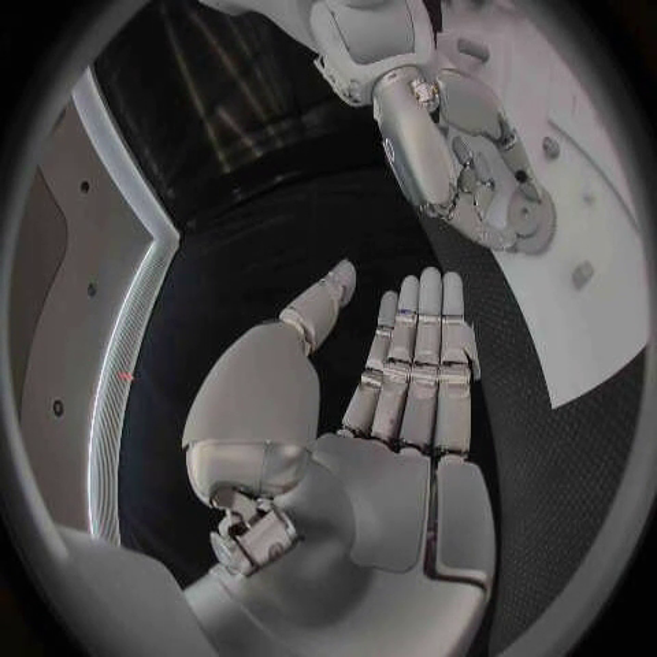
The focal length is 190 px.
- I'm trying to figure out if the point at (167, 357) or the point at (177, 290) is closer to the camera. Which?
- the point at (167, 357)
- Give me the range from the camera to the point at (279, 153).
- 1167 mm
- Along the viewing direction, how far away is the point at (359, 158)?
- 1233 mm
